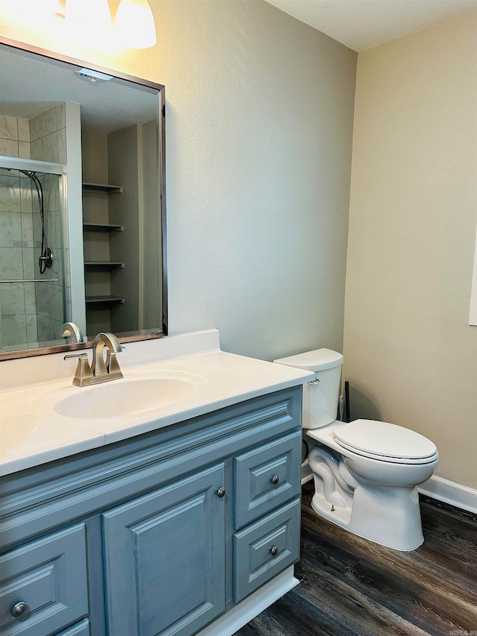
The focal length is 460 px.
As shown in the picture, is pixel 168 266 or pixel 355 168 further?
pixel 355 168

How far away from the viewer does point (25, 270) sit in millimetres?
1422

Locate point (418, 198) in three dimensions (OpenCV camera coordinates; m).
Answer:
(0.93, -0.62, 2.40)

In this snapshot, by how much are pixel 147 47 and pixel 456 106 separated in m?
1.51

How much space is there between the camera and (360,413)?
9.09 ft

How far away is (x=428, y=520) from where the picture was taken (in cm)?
222

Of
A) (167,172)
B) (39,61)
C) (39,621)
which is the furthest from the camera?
(167,172)

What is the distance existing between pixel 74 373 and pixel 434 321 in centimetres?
178

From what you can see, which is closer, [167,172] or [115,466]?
[115,466]

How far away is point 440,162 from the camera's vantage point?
231 cm

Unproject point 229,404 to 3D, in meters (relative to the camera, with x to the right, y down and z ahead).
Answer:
(-0.03, 0.25, 1.36)

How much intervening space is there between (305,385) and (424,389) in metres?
0.71

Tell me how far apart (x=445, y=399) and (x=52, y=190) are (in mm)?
2059

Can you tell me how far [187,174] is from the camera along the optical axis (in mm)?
1852

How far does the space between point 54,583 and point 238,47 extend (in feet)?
6.60

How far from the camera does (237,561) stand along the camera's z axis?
1481 mm

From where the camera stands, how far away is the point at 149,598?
1.23m

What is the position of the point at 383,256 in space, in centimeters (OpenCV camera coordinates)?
(80, -34, 258)

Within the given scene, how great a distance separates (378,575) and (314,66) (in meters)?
2.34

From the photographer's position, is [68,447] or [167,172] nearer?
[68,447]

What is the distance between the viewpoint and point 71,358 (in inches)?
60.3

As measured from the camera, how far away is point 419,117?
2355mm

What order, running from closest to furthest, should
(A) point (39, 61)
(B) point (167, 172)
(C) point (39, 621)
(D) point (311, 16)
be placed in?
1. (C) point (39, 621)
2. (A) point (39, 61)
3. (B) point (167, 172)
4. (D) point (311, 16)
